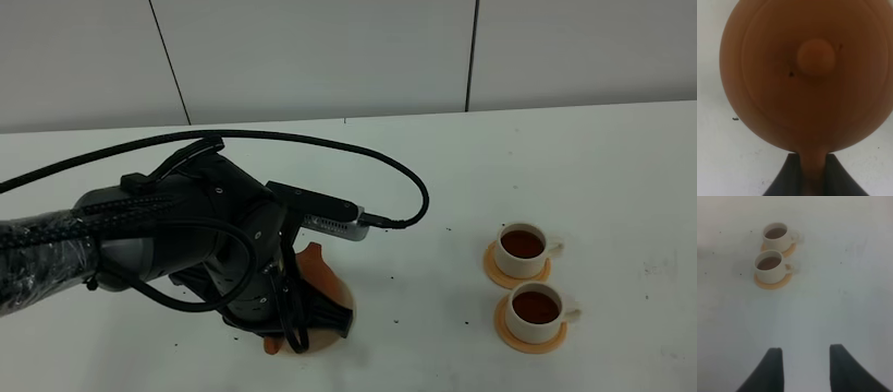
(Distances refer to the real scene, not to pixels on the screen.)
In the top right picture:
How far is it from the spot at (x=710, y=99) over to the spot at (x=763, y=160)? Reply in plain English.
roughly 2.4 inches
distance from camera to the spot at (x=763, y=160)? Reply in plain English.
It's about 7.6 inches away.
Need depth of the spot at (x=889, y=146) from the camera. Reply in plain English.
The spot at (x=889, y=146) sits about 6.9 inches away.
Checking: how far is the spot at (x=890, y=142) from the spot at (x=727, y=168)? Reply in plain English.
Looks like 4.9 inches.
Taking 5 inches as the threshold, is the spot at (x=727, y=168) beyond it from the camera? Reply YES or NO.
YES
